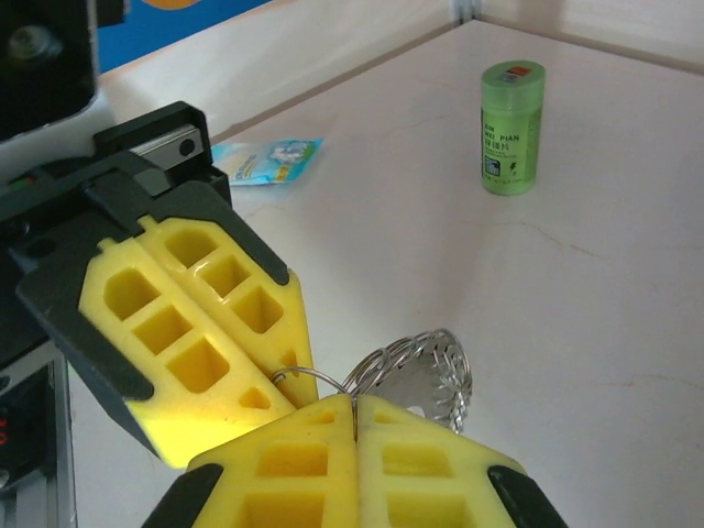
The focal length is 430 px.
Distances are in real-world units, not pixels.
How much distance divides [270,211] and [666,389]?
0.378 m

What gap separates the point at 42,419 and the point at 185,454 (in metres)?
0.330

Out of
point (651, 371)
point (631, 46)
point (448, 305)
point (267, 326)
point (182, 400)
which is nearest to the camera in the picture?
point (182, 400)

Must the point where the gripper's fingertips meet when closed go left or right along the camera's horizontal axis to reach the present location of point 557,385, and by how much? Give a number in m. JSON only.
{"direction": "right", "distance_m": 0.133}

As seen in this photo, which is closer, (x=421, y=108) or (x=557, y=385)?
(x=557, y=385)

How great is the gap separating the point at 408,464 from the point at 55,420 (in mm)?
382

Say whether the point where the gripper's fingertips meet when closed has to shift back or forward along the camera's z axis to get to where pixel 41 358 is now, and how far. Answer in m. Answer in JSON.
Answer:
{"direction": "forward", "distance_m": 0.035}

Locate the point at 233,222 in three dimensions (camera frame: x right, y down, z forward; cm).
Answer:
(-3.2, -1.1, 11.8)

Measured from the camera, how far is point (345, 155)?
518 mm

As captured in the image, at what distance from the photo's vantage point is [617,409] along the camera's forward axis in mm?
259

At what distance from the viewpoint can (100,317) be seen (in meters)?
0.093

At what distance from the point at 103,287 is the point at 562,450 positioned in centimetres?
26.0

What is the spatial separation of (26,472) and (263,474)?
35.3cm

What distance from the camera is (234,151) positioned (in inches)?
22.39

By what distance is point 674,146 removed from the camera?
402mm

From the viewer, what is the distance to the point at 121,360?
90mm

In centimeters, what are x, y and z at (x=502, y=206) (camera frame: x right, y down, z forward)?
(14.1, -5.3, 40.0)

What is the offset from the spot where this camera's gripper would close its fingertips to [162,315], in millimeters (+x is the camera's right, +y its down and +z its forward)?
(-44, -22, 5)

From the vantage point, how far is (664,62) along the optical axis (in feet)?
1.718

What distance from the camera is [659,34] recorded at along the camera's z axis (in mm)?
515

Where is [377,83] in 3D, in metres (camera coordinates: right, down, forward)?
(0.041, -0.265, 0.632)

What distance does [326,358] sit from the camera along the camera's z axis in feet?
1.091

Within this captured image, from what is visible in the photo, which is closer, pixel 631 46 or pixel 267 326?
pixel 267 326

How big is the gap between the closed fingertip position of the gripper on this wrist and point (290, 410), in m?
0.015

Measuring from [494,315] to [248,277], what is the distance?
25.3 centimetres

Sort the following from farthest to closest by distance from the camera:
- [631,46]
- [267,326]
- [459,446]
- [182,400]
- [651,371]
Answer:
1. [631,46]
2. [651,371]
3. [267,326]
4. [182,400]
5. [459,446]

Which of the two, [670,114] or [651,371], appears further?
[670,114]
